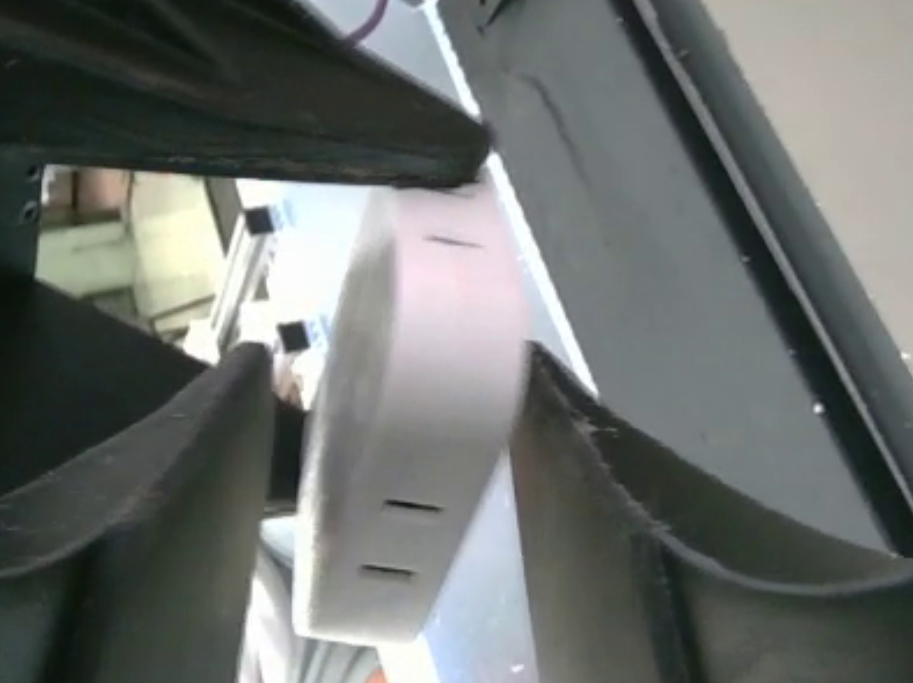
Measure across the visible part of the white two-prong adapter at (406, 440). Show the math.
Real span ≈ 6.6 cm
Opposite edges: (356, 642), (470, 186)
Span in pixels = √((470 − 356)² + (642 − 186)²) = 470 px
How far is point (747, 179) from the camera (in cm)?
33.4
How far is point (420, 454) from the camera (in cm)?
10.8
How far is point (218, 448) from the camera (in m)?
0.10
